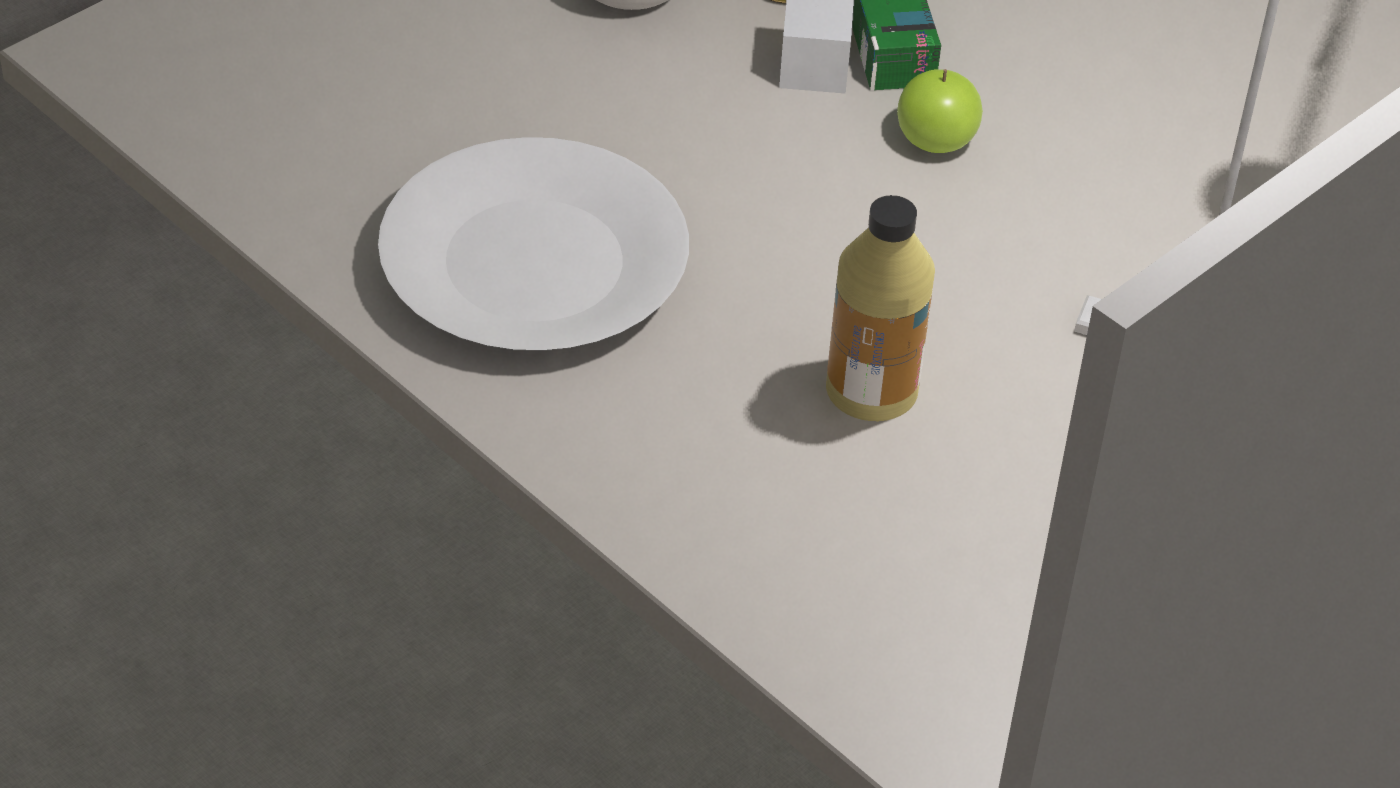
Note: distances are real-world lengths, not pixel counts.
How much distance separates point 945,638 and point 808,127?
486 mm

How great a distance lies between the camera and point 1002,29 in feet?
7.21

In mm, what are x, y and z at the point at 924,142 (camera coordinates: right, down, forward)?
(162, -182, 2068)

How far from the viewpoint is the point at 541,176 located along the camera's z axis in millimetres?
2043

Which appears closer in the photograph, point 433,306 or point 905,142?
point 433,306

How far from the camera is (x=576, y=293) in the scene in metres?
1.97

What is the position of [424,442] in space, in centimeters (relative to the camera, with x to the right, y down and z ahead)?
(-29.3, 5.2, 304.2)

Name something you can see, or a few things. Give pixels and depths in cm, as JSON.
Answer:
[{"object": "plate", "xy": [533, 243], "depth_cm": 200.4}, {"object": "block", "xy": [816, 45], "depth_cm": 210.6}]

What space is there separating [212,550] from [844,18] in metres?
1.10

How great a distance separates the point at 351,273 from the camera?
1981 millimetres

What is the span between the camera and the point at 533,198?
6.678ft

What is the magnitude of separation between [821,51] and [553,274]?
0.28 meters

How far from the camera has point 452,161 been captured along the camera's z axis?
2034mm

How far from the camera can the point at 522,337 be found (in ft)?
6.31

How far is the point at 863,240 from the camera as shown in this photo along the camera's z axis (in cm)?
182.5

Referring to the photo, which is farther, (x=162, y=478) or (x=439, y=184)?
(x=162, y=478)

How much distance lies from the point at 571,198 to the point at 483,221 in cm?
6.6

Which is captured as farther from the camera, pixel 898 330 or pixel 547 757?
pixel 547 757
